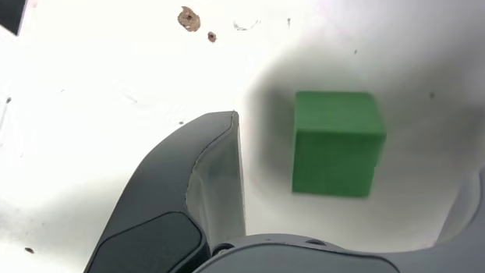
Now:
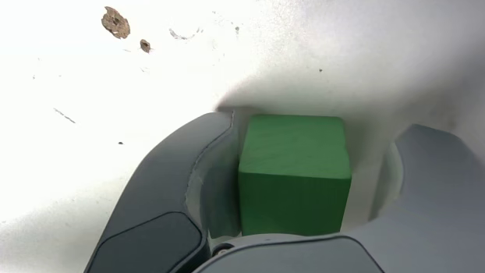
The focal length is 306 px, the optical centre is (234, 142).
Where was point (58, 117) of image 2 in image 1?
[128, 101]
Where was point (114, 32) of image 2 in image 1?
[186, 26]
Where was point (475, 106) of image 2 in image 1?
[483, 77]
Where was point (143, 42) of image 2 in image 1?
[210, 34]
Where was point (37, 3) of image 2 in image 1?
[125, 5]
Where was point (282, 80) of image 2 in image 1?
[323, 61]
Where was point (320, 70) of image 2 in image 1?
[355, 51]
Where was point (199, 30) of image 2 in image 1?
[257, 22]
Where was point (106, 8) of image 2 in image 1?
[182, 7]
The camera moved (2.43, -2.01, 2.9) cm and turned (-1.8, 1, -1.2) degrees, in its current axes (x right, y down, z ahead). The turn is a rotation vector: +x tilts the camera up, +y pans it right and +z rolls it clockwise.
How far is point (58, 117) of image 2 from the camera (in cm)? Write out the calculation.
In image 1: (128, 101)
Lens distortion: small
With the camera's turn undone = (128, 101) rotated by (1.8, -1, 1.2) degrees = (122, 89)
Shift in x = 122 - 58 = 64 px
Pixels from centre = 122 - 234 = -112 px
Depth = (focal length * move right - pixels from centre * move ahead) / shift = (306 * 2.43 - (-112) * 2.9) / 64 = (743.58 - (-324.8)) / 64 = 1068.38 / 64 = 16.7 cm
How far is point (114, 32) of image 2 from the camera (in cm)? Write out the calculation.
In image 1: (186, 26)
Lens distortion: small
With the camera's turn undone = (186, 26) rotated by (1.8, -1, 1.2) degrees = (182, 13)
Shift in x = 182 - 114 = 68 px
Pixels from centre = 182 - 234 = -52 px
Depth = (focal length * move right - pixels from centre * move ahead) / shift = (306 * 2.43 - (-52) * 2.9) / 68 = (743.58 - (-150.8)) / 68 = 894.38 / 68 = 13.2 cm
